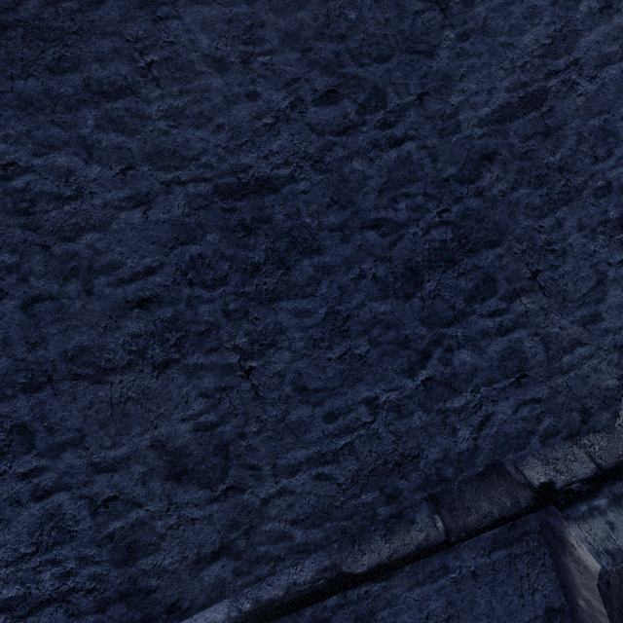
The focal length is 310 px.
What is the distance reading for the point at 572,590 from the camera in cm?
185

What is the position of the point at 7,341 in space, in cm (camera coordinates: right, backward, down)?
(-162, -166, 16)

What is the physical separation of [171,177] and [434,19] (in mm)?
1972

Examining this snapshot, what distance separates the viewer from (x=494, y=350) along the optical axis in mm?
1959

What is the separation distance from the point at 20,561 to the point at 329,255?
2.30 metres

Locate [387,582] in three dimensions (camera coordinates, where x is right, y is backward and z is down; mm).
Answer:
(449, -1829, 1592)

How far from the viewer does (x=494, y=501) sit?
180 cm

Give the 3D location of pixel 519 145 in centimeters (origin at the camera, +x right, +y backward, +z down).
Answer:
(133, -200, -107)

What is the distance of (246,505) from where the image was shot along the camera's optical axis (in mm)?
1751

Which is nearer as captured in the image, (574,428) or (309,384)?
(309,384)

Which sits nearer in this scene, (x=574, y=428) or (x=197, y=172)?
(x=197, y=172)

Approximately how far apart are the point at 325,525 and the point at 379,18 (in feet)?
10.4

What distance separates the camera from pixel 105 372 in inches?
67.1

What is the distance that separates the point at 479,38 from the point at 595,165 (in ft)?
3.65

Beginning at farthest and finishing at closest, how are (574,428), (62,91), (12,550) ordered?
1. (574,428)
2. (62,91)
3. (12,550)

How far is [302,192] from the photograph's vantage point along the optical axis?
191cm

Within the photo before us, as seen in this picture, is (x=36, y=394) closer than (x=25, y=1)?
Yes

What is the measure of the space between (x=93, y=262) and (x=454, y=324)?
2154mm

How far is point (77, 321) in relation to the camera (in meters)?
1.71

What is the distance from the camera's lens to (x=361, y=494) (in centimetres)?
184

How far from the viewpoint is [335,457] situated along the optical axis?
1.83m

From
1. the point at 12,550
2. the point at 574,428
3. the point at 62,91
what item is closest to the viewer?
the point at 12,550

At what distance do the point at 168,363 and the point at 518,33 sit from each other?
301 cm
